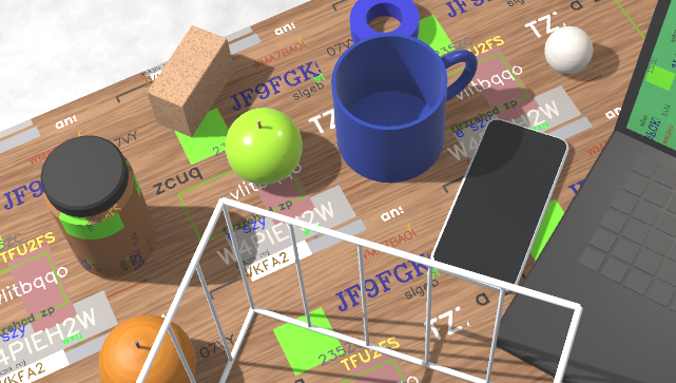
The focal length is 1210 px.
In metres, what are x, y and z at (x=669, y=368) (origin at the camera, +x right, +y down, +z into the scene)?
(0.243, 0.130, 0.893)

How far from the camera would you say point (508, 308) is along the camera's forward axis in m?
0.923

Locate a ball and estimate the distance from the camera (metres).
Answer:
(568, 50), 1.005 metres

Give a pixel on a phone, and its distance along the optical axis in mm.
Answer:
(501, 203), 970 mm

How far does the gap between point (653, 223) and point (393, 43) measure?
247 mm

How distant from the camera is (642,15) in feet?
3.483

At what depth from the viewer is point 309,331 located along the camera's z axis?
3.064 feet

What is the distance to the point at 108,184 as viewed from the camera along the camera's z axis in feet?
2.858

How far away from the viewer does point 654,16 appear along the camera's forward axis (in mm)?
890

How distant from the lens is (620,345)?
0.903m

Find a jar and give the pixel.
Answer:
[98, 206]

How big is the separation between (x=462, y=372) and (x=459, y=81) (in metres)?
0.246

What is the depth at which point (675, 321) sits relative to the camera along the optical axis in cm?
91.1

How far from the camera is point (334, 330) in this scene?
36.74 inches

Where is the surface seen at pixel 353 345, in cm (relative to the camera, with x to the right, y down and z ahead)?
(1.2, 11.8, 92.7)
